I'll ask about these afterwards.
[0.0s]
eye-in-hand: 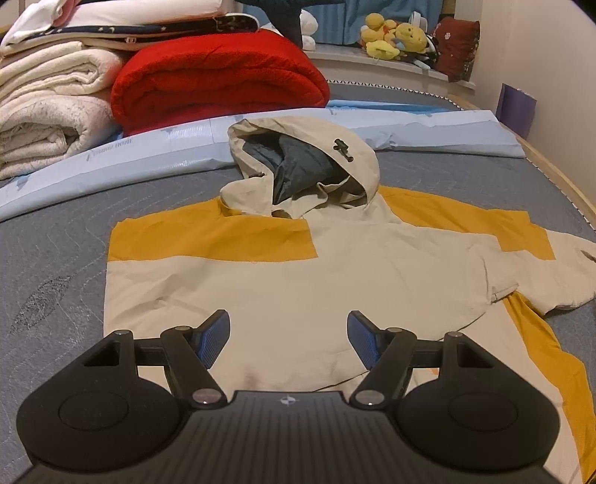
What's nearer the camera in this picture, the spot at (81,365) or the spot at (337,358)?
The spot at (81,365) is nearer.
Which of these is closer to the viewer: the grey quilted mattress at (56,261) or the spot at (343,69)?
The grey quilted mattress at (56,261) is closest.
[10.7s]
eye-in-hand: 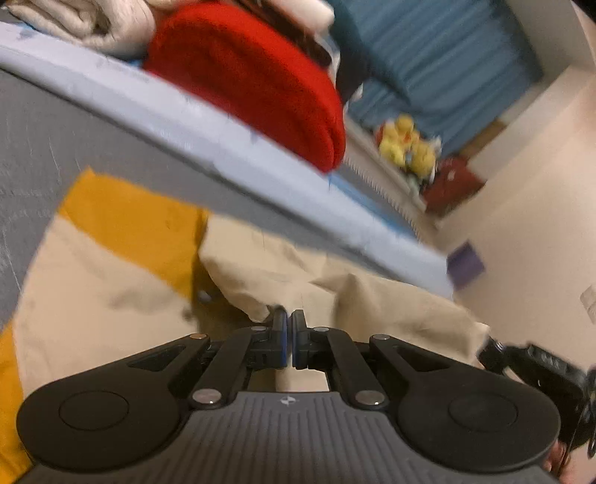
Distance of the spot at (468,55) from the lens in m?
Depth: 1.326 m.
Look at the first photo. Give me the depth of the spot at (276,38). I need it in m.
The spot at (276,38) sits about 0.595 m away.
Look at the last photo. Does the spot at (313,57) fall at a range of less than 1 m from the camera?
Yes.
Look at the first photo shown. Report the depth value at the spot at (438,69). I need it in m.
About 1.086 m.
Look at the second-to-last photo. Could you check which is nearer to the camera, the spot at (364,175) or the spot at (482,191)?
It's the spot at (364,175).
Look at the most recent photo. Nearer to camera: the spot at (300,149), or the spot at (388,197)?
The nearer one is the spot at (300,149).
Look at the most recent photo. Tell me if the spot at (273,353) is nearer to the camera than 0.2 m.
Yes.
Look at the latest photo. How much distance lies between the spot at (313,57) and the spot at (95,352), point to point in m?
About 0.719 m.
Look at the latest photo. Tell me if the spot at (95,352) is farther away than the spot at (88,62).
No.
